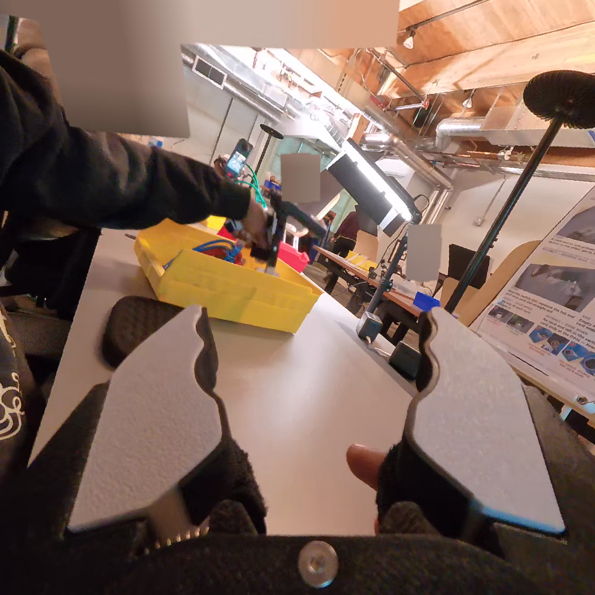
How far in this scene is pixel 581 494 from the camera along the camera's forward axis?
5.7 centimetres

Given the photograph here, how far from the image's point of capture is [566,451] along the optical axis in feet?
0.214

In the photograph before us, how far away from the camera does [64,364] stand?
33.2 cm

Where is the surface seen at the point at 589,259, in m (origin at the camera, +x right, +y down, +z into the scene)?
(0.494, -0.062, 0.554)

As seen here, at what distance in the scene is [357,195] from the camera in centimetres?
103.2

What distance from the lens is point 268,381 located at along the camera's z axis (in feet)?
1.534

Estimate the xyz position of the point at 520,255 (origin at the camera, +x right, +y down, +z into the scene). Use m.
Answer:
(0.438, -0.081, 0.652)

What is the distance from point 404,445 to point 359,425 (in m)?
0.416

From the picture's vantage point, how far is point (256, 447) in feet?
1.081

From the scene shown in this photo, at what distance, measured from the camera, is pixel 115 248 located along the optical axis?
0.715 metres

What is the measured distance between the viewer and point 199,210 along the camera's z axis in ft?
1.903

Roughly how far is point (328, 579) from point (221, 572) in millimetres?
16

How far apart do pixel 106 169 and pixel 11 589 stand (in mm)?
508

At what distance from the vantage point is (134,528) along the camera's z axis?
0.056 meters

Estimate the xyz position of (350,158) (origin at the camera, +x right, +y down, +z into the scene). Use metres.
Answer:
(0.164, -0.402, 1.035)
